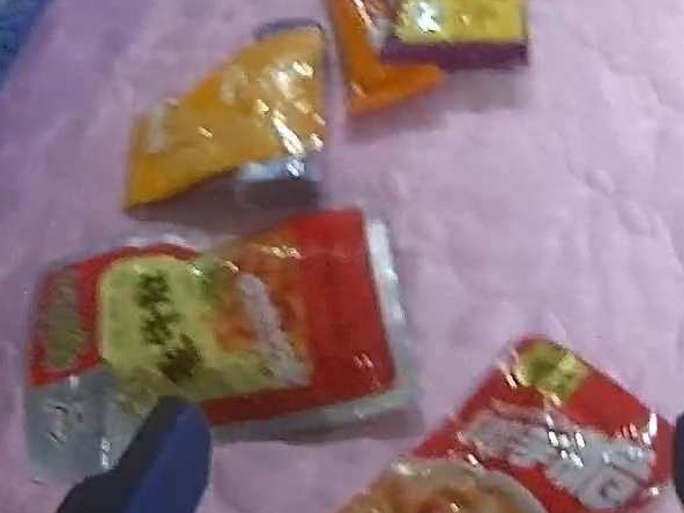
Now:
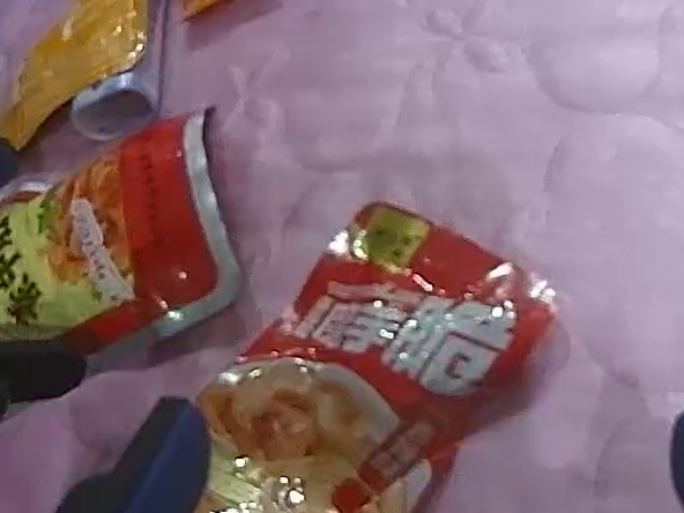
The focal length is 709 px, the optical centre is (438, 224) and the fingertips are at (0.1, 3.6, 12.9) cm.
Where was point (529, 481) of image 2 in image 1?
out of view
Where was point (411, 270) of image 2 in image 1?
[570, 403]
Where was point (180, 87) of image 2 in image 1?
[340, 178]
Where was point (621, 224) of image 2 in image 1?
out of view
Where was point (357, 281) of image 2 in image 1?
[519, 402]
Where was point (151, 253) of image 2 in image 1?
[331, 346]
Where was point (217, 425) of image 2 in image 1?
[383, 507]
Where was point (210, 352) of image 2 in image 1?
[374, 443]
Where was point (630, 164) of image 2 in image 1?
out of view
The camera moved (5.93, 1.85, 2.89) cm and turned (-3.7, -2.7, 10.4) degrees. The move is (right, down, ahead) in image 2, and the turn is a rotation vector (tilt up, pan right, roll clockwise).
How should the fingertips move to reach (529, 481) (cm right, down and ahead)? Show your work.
Same point in image 1: out of view, so can't triangulate
Estimated depth ≈ 14.1 cm
Right of the camera ≈ 1.9 cm
Down from the camera ≈ 5.4 cm
From the fingertips = (right, down, depth) - fingertips = (1.9, 5.4, 14.1) - (0.1, 3.6, 12.9) = (1.8, 1.8, 1.2) cm
Would closing now pinch that exact spot? no
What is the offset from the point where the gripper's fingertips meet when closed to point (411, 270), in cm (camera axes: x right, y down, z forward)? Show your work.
Same point in image 1: (570, 403)
Lens distortion: small
Corrected for the turn = (570, 403) rotated by (3.7, 2.7, -10.4) degrees = (629, 327)
Shift in x = 629 - 411 = 218 px
Pixels from centre = 629 - 438 = 191 px
Depth = (focal length × move right - pixels from centre × move ahead) / shift = (709 × 5.93 - 191 × 2.89) / 218 = (4204.37 - 551.99) / 218 = 3652.38 / 218 = 16.8 cm
Right of the camera = (x - centre x) × depth / focal length = (411 - 438) × 16.8 / 709 = -0.6 cm
Down from the camera = (y - centre y) × depth / focal length = (270 - 224) × 16.8 / 709 = 1.1 cm
From the fingertips = (right, down, depth) - fingertips = (-0.6, 1.1, 16.8) - (0.1, 3.6, 12.9) = (-0.7, -2.5, 3.9) cm
Would closing now pinch that exact spot? no
